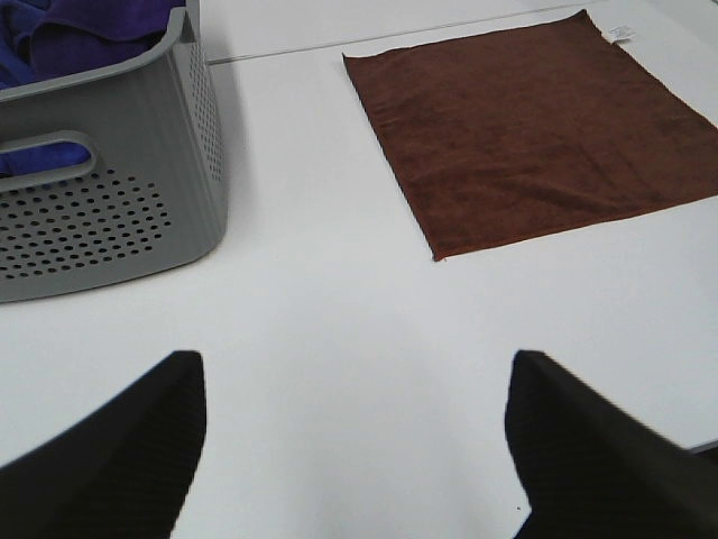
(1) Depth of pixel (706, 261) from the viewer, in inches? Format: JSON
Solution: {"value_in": 18.2}
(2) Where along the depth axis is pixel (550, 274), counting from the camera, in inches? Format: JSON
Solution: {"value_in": 18.0}
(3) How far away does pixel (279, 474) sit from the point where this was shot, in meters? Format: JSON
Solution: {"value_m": 0.360}
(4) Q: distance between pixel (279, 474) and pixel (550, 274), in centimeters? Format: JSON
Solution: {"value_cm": 26.2}
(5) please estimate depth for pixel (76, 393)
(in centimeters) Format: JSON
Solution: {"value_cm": 40.4}
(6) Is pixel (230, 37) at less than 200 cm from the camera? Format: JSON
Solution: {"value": true}
